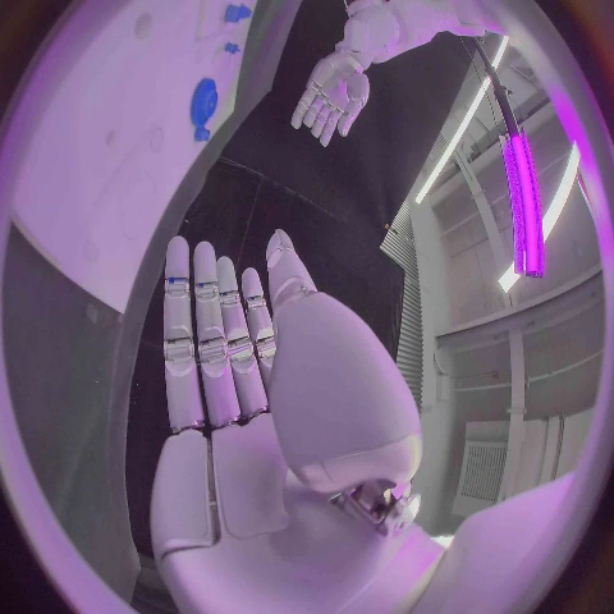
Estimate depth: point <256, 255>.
31 in
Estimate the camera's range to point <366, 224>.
45 in
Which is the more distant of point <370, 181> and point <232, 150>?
point <370, 181>
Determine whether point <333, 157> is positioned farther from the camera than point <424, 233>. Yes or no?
no
